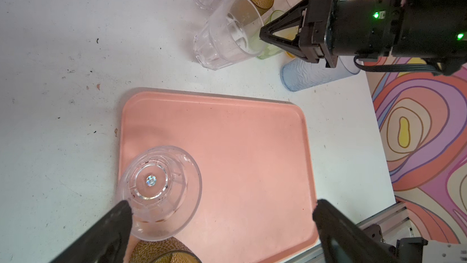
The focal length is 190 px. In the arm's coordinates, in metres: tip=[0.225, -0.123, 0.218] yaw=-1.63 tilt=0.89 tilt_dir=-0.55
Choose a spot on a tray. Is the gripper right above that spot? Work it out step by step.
Tray: pixel (252, 225)
Where the gripper would land: (147, 182)
Gap right in the image ≈ 0.181 m
Gap up in the image ≈ -0.074 m
Image right, in the arm's axes = (cos(yaw), sin(yaw)) = (cos(-1.63), sin(-1.63)) = (-0.059, -0.998)
Image up, in the arm's axes = (-sin(yaw), cos(yaw)) = (0.998, -0.059)
Move = gap right · image right + gap up · image up = 0.181 · (-0.059, -0.998) + (-0.074) · (0.998, -0.059) = (-0.085, -0.176) m
New position = tip + move = (0.225, -0.123) + (-0.085, -0.176) = (0.140, -0.299) m
Distance to move = √((-0.085)² + (-0.176)²) = 0.195 m
Lined up (within 0.02 m)? 0.195 ≥ 0.02, so no
